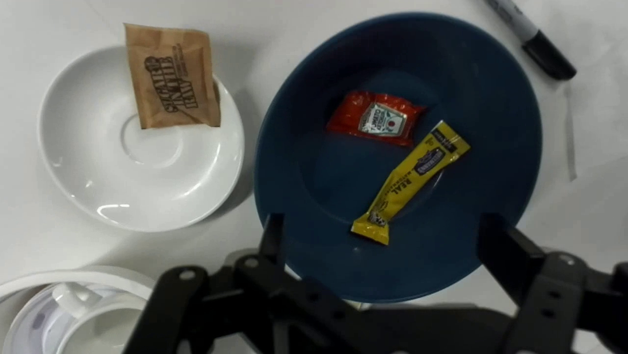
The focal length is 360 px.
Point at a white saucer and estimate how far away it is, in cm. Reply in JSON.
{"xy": [147, 192], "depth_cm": 24.8}
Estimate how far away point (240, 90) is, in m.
0.246
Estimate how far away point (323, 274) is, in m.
0.242
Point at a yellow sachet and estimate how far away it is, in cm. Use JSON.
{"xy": [409, 181], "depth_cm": 27.4}
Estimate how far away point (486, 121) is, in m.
0.251
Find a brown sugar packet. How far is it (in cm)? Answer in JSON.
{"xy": [174, 76], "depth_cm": 21.5}
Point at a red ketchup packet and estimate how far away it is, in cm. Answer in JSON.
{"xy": [376, 117], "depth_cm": 25.6}
